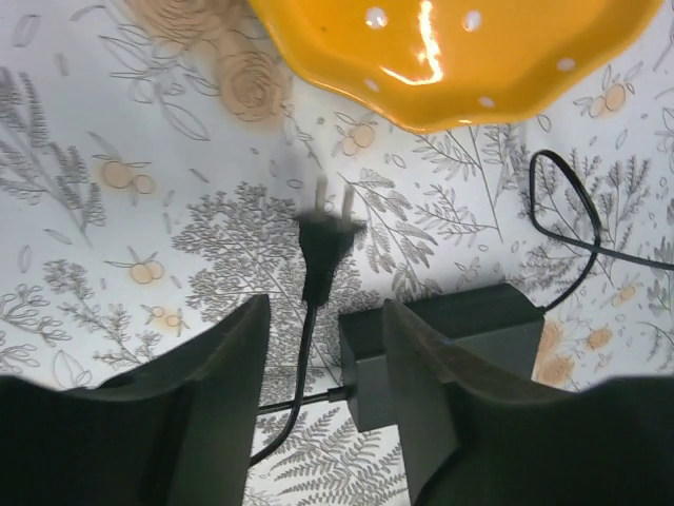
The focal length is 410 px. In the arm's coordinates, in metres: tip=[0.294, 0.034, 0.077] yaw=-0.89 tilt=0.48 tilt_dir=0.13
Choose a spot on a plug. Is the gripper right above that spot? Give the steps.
Plug: pixel (326, 234)
Going straight down, the gripper lands at: (294, 241)
Offset right in the image ~ 0.014 m
Offset up in the image ~ 0.005 m
Image right, in the arm's axes = (cos(yaw), sin(yaw)) = (cos(-0.89), sin(-0.89)) = (0.629, -0.777)
Image up, in the arm's axes = (-sin(yaw), cos(yaw)) = (0.777, 0.629)
Move = offset right * image right + offset up * image up = 0.014 * (0.629, -0.777) + 0.005 * (0.777, 0.629) = (0.013, -0.008) m
Goal = tip + move = (0.294, 0.034) + (0.013, -0.008) = (0.307, 0.026) m
Length of the move = sqrt(0.013**2 + (-0.008)**2) = 0.015 m
Lined up (within 0.02 m)? 0.015 < 0.02, so yes
